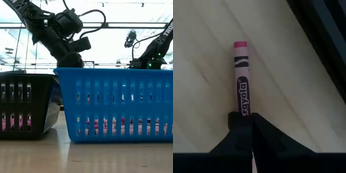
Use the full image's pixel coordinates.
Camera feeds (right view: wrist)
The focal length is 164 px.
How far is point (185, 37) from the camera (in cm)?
9.6
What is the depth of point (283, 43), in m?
0.099
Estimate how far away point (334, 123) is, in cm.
10.8
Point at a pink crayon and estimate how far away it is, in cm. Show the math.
Location: (242, 75)
Edges: (240, 41), (243, 115)
Size in the image = √((243 − 240)² + (115 − 41)²) = 74 px
Physical size ≈ 4.3 cm
Depth = focal length × physical size ÷ size in the image = 164 × 4.3 ÷ 74 = 9.5 cm
